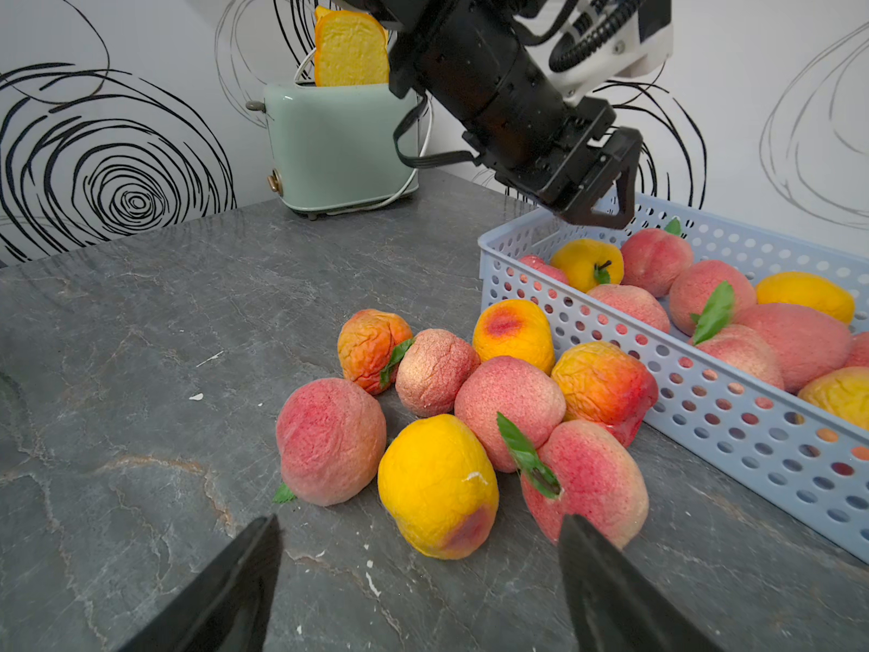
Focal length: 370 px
TCP to the orange-yellow peach along tool axis = 70 mm
side offset the orange-yellow peach = 8 mm to the right
